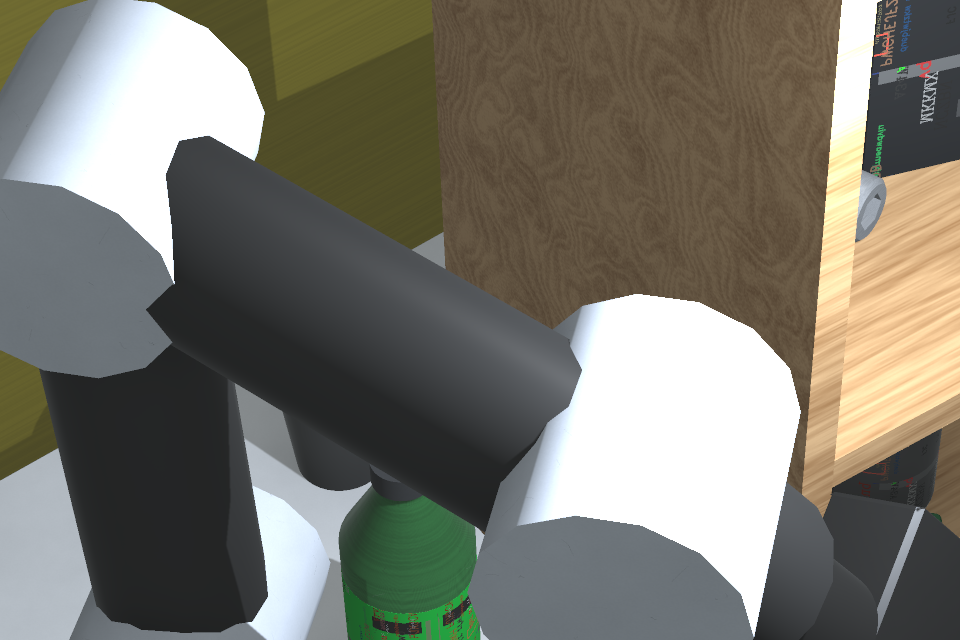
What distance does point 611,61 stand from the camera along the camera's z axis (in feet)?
3.63

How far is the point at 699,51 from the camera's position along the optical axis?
1.04 meters

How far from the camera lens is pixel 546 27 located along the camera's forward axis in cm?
114.4

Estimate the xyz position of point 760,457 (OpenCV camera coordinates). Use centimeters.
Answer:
(9.5, 4.6, 91.8)

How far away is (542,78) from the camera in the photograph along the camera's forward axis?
45.94 inches

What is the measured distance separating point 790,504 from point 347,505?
55.4 cm

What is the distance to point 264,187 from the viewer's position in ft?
3.18

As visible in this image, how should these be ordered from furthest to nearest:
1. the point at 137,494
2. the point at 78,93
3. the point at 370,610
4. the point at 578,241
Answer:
1. the point at 370,610
2. the point at 578,241
3. the point at 137,494
4. the point at 78,93

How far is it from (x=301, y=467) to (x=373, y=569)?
222 millimetres

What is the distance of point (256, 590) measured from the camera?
1.15 metres

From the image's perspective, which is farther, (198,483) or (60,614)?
(60,614)

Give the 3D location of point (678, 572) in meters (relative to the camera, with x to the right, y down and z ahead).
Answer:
(0.064, 0.082, 0.880)

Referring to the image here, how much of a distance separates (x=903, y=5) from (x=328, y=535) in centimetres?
46.2

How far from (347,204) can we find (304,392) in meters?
0.94

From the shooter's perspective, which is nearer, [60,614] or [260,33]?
[60,614]

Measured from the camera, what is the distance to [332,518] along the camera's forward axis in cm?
146.7

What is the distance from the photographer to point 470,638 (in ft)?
4.33
